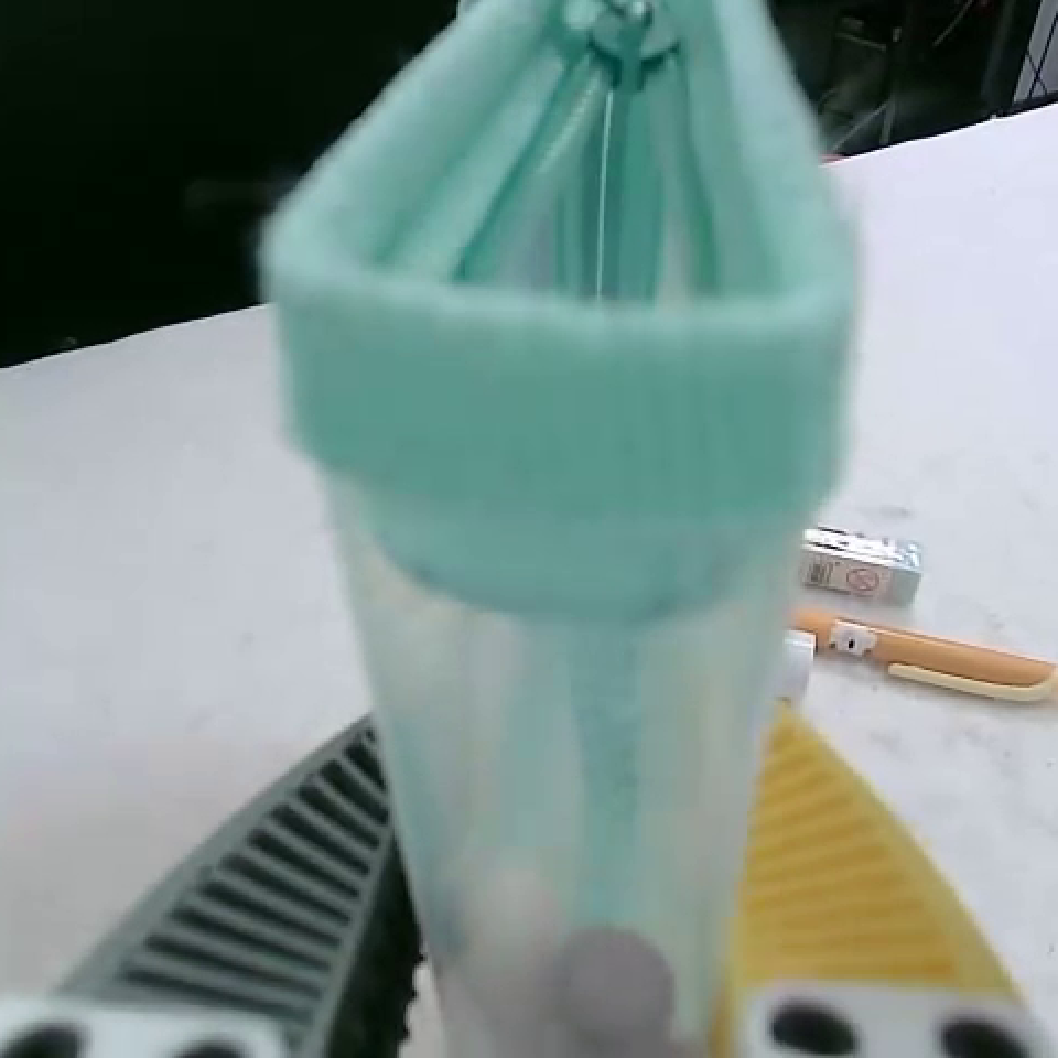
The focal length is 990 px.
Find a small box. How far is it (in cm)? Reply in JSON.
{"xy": [858, 567], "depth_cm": 32.3}
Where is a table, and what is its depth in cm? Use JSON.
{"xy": [49, 571], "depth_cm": 33.9}
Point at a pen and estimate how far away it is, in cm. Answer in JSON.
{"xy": [944, 657], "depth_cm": 29.9}
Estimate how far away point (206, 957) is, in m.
0.082
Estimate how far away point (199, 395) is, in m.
0.415
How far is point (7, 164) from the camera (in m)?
0.521
